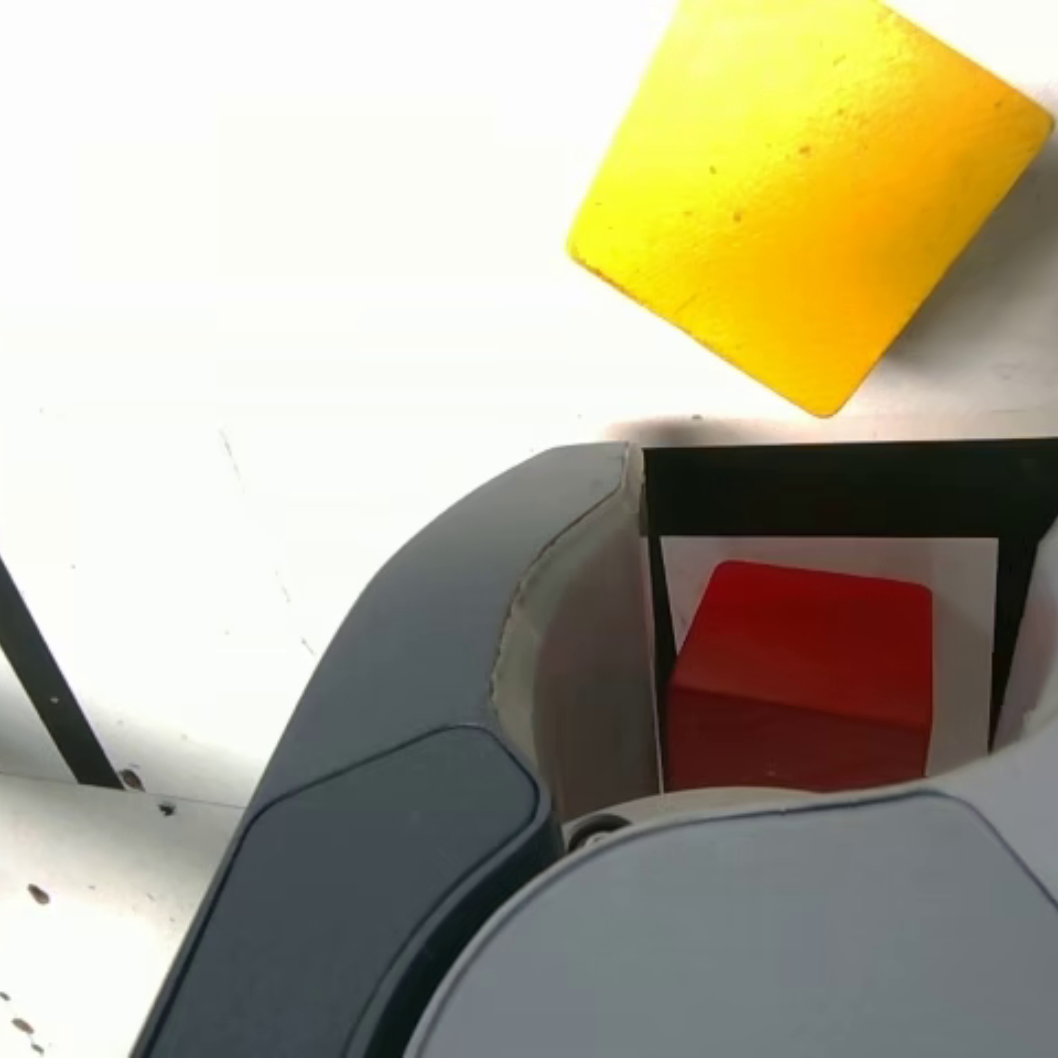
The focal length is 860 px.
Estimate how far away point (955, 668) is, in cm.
16.2
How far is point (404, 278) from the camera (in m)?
0.159
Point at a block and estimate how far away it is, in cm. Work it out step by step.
Pixel: (807, 159)
Edge pixels: (644, 77), (943, 272)
Apparent span = sqrt((943 - 644)**2 + (272 - 77)**2) = 357 px
Actual span ~ 4.0 cm
Distance from the camera = focal length * actual span / apparent span = 860 * 4.0 / 357 = 9.6 cm
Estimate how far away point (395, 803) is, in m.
0.069
